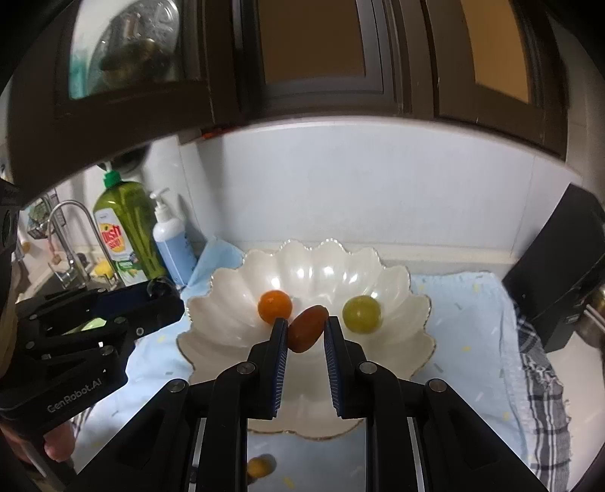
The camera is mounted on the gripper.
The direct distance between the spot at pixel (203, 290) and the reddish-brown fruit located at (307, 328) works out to 32 centimeters.
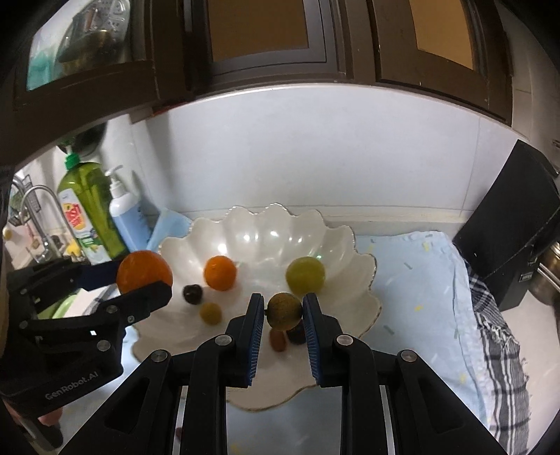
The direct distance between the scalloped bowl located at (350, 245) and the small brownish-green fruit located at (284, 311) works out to 16 centimeters.
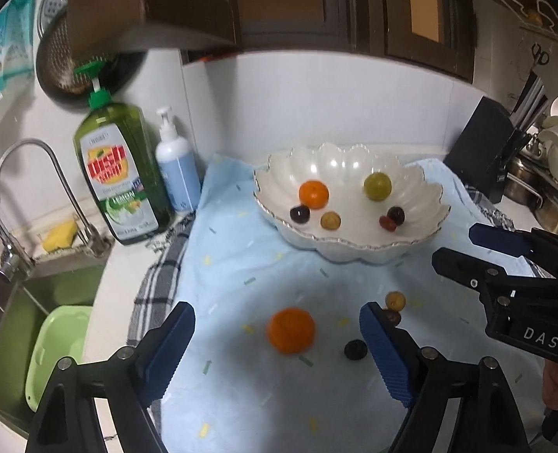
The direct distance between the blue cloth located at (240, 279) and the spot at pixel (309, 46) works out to 50 centimeters.
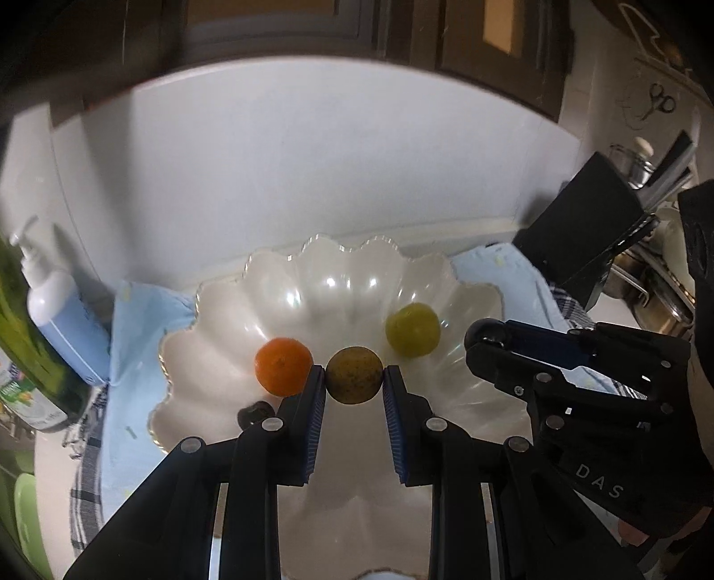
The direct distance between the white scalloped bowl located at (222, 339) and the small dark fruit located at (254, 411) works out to 7 centimeters.
